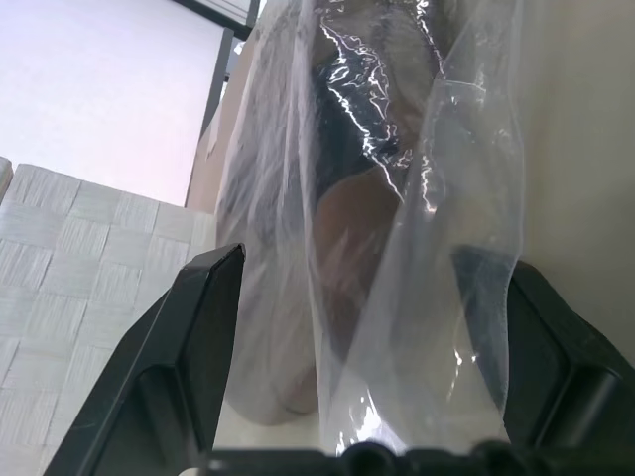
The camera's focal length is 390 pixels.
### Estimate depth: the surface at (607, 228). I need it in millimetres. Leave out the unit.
80

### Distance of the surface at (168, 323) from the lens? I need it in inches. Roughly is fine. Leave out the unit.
3

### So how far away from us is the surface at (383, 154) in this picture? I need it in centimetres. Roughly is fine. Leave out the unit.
10

